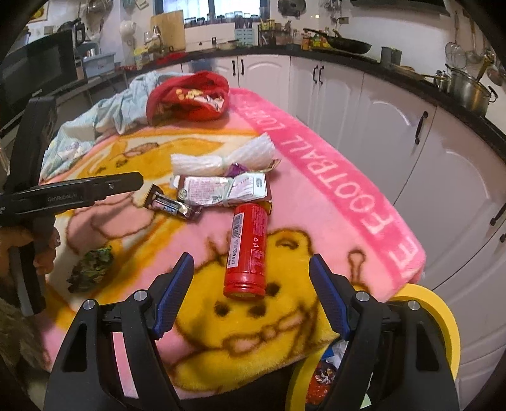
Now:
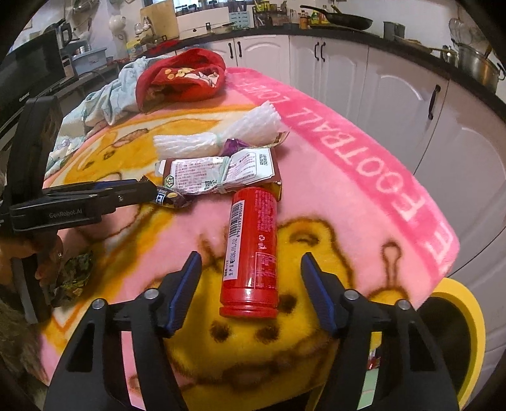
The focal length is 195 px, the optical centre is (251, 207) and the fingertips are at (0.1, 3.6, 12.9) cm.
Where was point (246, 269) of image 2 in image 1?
[244, 260]
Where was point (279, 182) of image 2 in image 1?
[270, 201]
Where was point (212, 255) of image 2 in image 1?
[217, 252]
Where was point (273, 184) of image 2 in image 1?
[265, 202]
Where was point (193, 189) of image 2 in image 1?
[202, 202]
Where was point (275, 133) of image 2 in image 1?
[270, 160]
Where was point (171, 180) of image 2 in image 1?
[184, 193]
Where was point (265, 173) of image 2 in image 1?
[260, 193]
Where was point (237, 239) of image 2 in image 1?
[238, 240]
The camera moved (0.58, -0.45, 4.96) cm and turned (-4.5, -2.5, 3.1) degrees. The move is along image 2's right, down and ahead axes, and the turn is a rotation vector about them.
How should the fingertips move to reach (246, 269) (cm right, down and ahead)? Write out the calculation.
In image 1: (244, 260)
Lens distortion: small
Without the rotation = (244, 260) rotated by (4.5, 2.5, -3.1) degrees = (255, 244)
Shift in y = 244 - 269 = -25 px
Pixels from centre = 244 - 207 = 37 px
Depth = (focal length * move down - pixels from centre * move ahead) / shift = (195 * (-0.45) - 37 * 4.96) / (-25) = (-87.75 - 183.52) / (-25) = -271.27 / (-25) = 10.9 cm
Right of the camera = (x - centre x) * depth / focal length = (246 - 251) * 10.9 / 195 = -0.3 cm
Down from the camera = (y - centre y) * depth / focal length = (269 - 207) * 10.9 / 195 = 3.5 cm
Offset = (right, down, depth) - fingertips = (-0.3, 3.5, 10.9) - (0.1, 3.6, 12.9) = (-0.4, -0.1, -2.0) cm
Between the fingers? yes
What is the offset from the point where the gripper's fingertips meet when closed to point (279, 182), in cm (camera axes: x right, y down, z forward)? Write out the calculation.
In image 1: (270, 201)
Lens distortion: small
Without the rotation = (270, 201) rotated by (4.5, 2.5, -3.1) degrees = (278, 184)
Shift in y = 184 - 182 = 2 px, too small to triangulate
Depth ~ 14.1 cm
Right of the camera = (x - centre x) * depth / focal length = (279 - 251) * 14.1 / 195 = 2.0 cm
Down from the camera = (y - centre y) * depth / focal length = (182 - 207) * 14.1 / 195 = -1.8 cm
Offset = (right, down, depth) - fingertips = (2.0, -1.8, 14.1) - (0.1, 3.6, 12.9) = (1.9, -5.4, 1.2) cm
Between the fingers? no
